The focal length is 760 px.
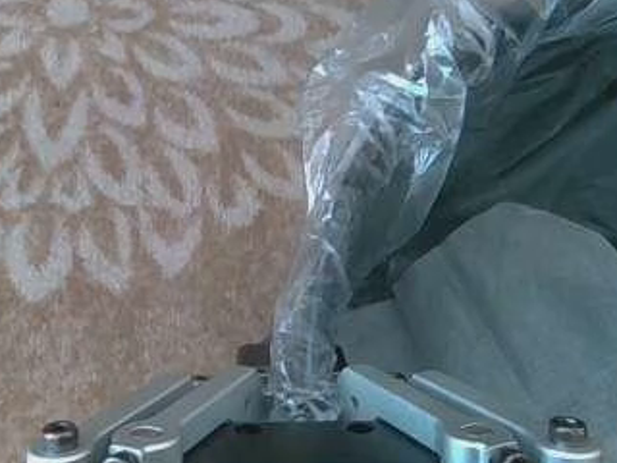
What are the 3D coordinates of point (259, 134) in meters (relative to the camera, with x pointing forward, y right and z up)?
(0.531, -0.035, 0.069)

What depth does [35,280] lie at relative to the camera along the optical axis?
1.497 feet

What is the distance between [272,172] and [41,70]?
0.178m

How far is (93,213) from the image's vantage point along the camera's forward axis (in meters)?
0.482

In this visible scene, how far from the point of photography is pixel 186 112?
1.727 ft

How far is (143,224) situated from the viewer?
0.486 meters

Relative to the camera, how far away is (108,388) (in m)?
0.441

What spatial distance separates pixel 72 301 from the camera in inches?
17.95

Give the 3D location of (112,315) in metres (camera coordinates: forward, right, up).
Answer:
(0.458, -0.119, -0.051)

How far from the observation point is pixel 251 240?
19.61 inches

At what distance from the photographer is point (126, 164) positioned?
0.501 meters

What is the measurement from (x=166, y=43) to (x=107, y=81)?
0.056m

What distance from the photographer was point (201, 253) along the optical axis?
1.597 feet

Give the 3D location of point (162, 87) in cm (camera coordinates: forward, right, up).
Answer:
(53.0, -10.4, 10.2)

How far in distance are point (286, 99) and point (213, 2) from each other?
10.0 cm
